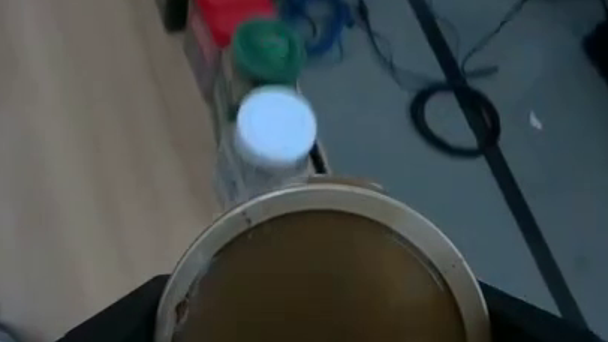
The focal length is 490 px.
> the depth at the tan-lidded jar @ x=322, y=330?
0.08 m
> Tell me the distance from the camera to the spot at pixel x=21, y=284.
0.42 m
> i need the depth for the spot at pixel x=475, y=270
1.46 m
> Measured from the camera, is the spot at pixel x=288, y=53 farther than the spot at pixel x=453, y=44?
No
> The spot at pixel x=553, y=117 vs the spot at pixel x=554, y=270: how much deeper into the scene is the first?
0.25 m
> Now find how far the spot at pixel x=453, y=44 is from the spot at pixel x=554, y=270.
0.83 m
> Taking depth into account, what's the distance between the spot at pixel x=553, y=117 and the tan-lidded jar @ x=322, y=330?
1.93 m
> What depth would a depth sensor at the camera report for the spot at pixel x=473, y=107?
1.70 m
